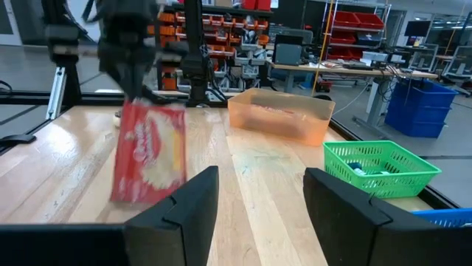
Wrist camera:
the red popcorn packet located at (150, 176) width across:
9.3cm
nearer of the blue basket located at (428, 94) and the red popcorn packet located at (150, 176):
the red popcorn packet
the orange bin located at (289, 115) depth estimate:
55.4cm
